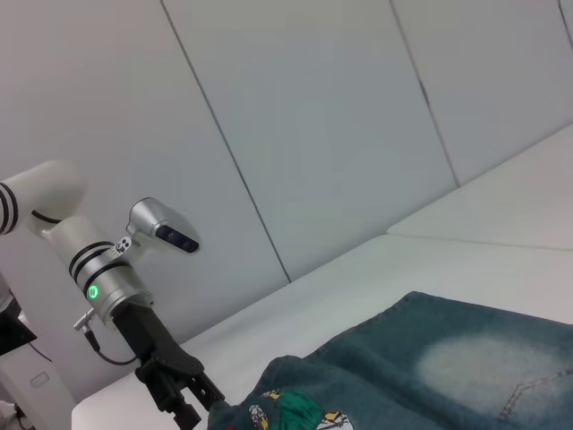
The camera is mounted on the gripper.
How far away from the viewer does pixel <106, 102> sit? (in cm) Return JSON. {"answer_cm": 85.4}
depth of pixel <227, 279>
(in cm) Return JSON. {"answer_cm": 94.7}
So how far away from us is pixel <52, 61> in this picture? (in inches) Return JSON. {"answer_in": 32.4}
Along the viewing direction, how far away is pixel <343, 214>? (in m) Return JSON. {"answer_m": 1.011}
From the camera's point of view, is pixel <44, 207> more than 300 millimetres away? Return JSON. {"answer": true}
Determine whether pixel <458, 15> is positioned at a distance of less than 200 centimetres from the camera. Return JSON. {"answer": true}
